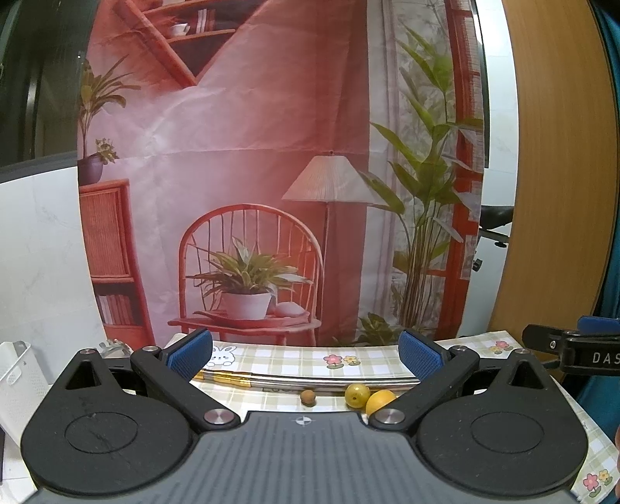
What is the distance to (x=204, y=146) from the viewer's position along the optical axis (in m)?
0.669

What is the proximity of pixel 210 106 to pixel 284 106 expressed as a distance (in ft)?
0.629

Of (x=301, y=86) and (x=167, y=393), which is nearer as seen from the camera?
(x=167, y=393)

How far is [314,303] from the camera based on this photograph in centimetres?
83.6

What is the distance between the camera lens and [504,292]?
683 mm

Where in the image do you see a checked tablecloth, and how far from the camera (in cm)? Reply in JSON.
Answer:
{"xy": [295, 359], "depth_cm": 62.7}

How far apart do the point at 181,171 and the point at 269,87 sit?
313 mm

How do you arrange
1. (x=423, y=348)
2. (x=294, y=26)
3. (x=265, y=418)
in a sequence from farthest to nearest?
(x=294, y=26), (x=423, y=348), (x=265, y=418)

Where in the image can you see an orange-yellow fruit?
[380, 401]

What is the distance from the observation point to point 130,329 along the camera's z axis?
31.37 inches

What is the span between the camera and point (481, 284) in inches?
43.79

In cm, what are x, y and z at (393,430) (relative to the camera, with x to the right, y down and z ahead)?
(2.0, 3.8, 5.6)

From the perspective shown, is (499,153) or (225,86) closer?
(225,86)

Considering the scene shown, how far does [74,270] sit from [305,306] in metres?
0.989

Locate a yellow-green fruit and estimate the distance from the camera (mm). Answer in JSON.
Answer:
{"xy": [357, 394], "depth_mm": 465}

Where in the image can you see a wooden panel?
(558,175)

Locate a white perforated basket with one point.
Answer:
(18, 378)

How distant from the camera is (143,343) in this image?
81.7 centimetres

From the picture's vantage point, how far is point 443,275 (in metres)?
0.829

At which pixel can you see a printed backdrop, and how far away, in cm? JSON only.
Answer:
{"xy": [271, 175], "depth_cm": 70.7}

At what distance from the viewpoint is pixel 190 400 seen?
65 mm

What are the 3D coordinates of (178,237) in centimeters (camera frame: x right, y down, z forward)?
(-34.2, -6.8, 73.4)

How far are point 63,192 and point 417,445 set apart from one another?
52.94 inches
